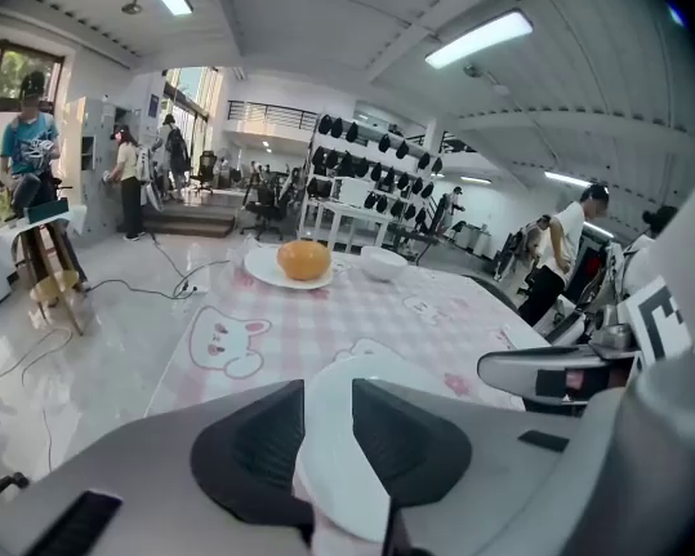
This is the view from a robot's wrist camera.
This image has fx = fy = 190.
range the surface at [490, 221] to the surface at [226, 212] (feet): 22.4
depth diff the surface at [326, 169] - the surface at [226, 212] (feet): -1.6
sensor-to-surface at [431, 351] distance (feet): 0.8
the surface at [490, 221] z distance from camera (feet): 17.1
